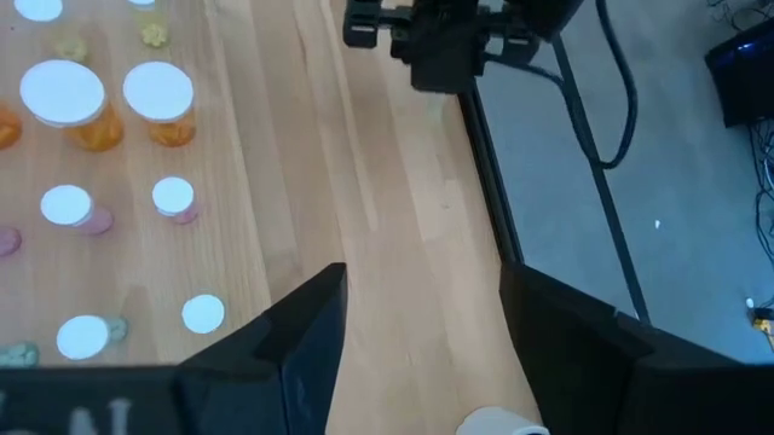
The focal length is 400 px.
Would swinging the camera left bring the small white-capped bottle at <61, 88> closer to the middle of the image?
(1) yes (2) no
1

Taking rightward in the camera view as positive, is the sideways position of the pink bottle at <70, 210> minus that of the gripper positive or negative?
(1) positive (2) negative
2

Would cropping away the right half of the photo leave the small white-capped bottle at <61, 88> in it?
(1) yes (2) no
1

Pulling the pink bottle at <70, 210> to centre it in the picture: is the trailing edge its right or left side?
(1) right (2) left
2

